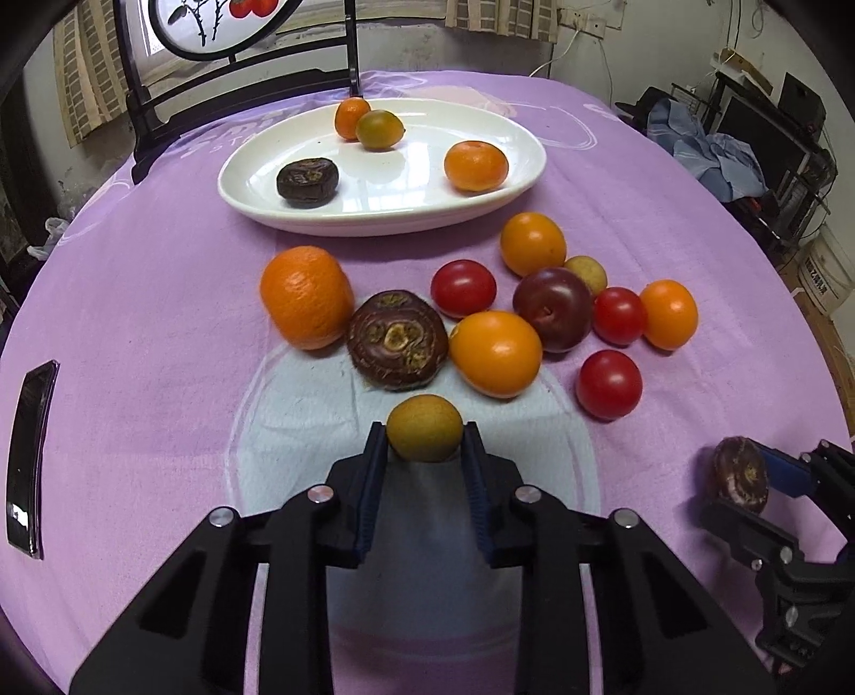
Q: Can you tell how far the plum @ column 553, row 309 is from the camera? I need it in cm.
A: That's 12.7cm.
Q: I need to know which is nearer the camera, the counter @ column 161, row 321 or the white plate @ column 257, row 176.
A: Should be the counter.
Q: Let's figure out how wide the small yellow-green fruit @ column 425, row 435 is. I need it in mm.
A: 27mm wide.
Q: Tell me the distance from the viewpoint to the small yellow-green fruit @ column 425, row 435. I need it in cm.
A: Roughly 10.7cm from the viewpoint.
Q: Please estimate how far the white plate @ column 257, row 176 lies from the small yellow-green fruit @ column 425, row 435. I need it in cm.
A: Estimated: 25.1cm.
